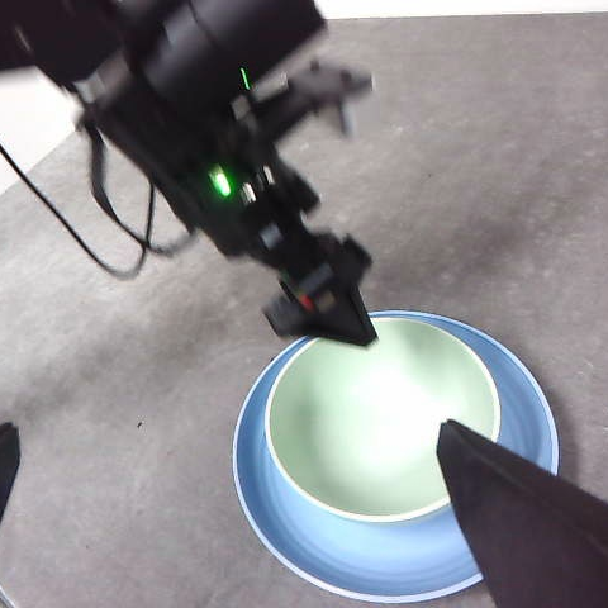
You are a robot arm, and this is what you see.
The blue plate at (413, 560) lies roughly 0.26 m from the fingertips.
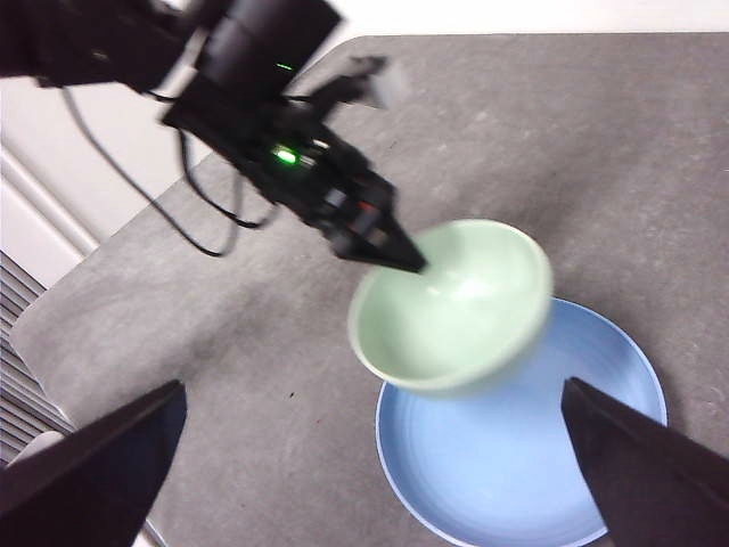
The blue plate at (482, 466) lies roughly 0.27 m from the fingertips.
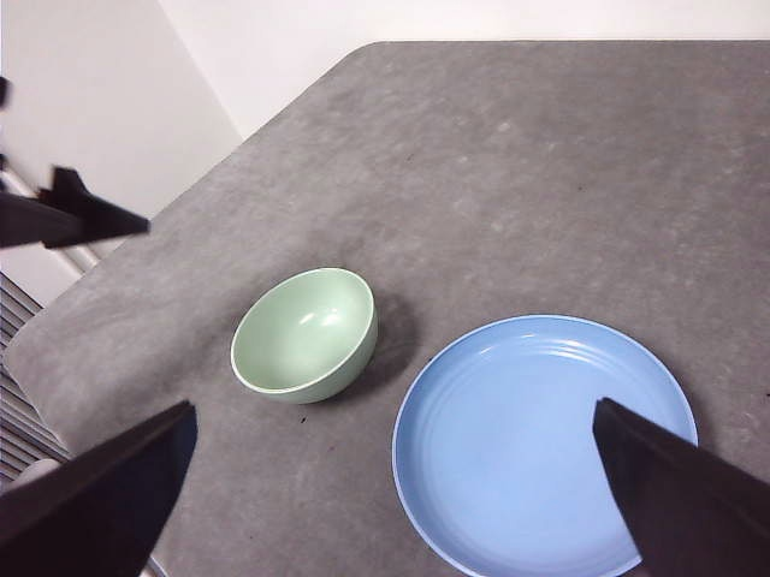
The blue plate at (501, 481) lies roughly 0.28 m from the fingertips.
